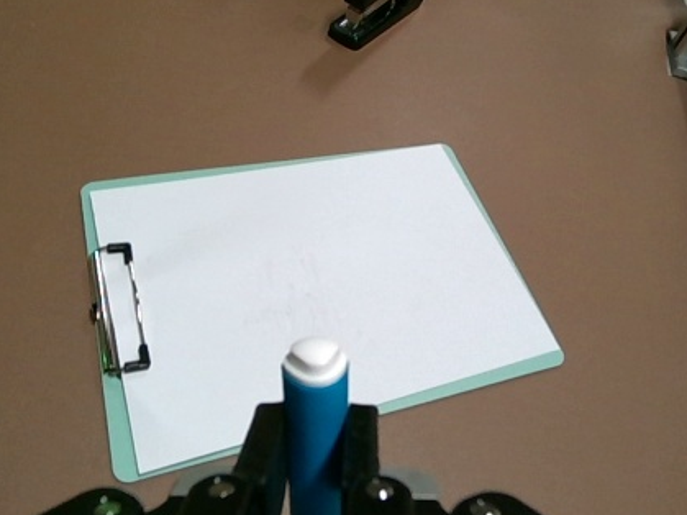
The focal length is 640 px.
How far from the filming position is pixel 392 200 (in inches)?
20.34

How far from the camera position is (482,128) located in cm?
59.2

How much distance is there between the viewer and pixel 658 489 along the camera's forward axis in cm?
42.0

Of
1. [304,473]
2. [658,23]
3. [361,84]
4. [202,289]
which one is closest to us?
[304,473]

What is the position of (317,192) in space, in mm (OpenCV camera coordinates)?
(-21, -52, 507)

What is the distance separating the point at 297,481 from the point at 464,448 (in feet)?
0.91

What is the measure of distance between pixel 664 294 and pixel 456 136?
223 mm

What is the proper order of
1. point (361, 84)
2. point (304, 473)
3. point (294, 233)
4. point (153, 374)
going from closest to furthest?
1. point (304, 473)
2. point (153, 374)
3. point (294, 233)
4. point (361, 84)

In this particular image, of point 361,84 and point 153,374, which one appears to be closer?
point 153,374

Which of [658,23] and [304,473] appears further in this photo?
[658,23]

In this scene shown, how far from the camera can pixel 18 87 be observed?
51.4 centimetres

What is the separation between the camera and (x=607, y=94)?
66.6 cm

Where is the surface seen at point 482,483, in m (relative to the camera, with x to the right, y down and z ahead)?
(0.087, 0.140, 0.400)

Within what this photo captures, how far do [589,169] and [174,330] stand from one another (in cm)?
40.4

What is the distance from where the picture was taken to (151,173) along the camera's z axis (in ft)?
1.61

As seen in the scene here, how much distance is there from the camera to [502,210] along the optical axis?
1.758 ft

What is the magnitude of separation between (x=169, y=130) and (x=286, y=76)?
0.419 feet

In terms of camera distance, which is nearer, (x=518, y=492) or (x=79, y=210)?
(x=518, y=492)

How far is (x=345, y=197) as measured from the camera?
509 millimetres

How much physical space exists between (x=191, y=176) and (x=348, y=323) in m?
0.17

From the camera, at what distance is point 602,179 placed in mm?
585

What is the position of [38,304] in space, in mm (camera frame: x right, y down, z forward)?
(-195, 30, 413)

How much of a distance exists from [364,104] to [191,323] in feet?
0.89
